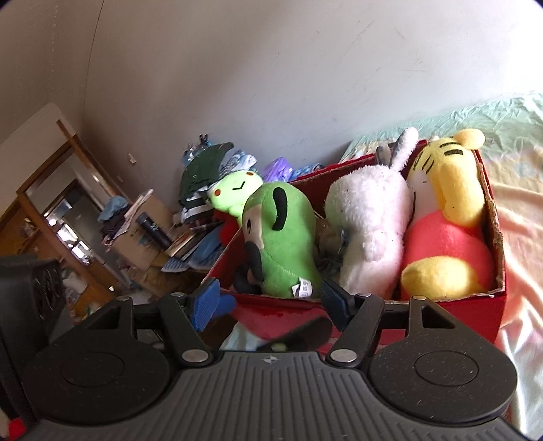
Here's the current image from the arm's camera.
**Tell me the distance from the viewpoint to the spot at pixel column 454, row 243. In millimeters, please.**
Roughly 131 mm from the viewpoint.

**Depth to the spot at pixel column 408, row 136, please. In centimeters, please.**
It's 18.5 cm away.

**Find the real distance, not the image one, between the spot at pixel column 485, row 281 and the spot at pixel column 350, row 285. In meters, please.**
Around 0.091 m, point to point.

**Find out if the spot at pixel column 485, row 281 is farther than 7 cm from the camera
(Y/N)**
Y

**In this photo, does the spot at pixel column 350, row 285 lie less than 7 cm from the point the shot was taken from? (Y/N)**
N

